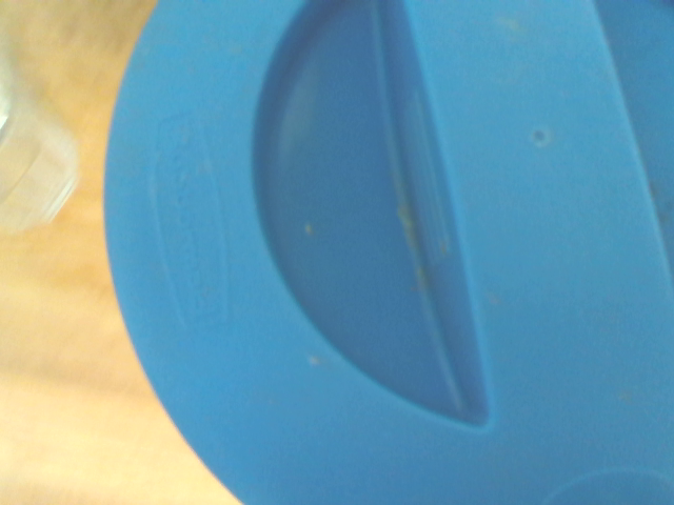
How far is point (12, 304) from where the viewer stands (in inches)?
15.39

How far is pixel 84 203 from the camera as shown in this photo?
0.40 meters

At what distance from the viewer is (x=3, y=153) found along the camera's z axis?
394mm

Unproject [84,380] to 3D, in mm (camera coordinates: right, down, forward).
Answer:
(-155, 82, 393)

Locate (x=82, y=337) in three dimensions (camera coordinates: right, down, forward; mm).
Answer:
(-157, 56, 394)

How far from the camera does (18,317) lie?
0.39m

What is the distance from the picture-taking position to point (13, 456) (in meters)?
0.39

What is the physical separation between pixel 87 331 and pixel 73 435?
0.06m

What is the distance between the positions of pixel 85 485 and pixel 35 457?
35mm

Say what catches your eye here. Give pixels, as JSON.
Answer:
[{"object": "glass", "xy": [26, 168]}, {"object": "blue lid", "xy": [400, 251]}]

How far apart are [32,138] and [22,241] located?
0.06 metres

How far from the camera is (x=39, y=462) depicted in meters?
0.39

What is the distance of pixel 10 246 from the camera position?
1.288ft

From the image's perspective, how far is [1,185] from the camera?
0.39m

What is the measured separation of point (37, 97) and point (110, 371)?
0.575 ft
